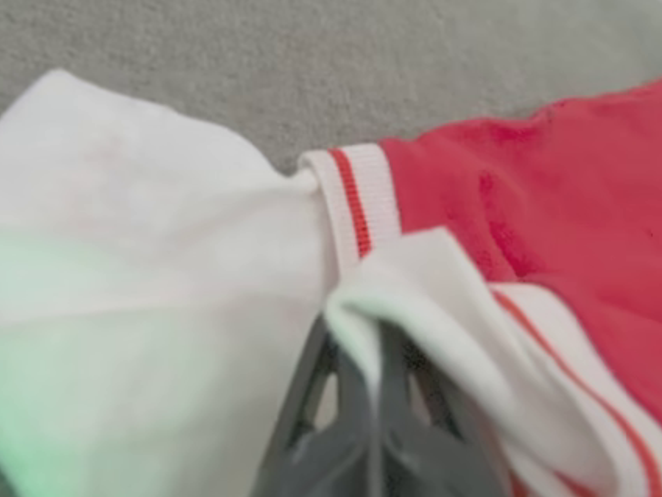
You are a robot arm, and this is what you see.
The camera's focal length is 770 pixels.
Where in the image do you see any sleeve cloth, and how far from the camera (in millimetres)?
<112, 326>, 111 millimeters
Camera distance of the spot at pixel <130, 329>? Answer in millimetres.
It's about 112 millimeters away.
Does the camera see the spot at pixel <63, 274> from a shorter distance than the spot at pixel <273, 44>? Answer yes or no.
Yes.
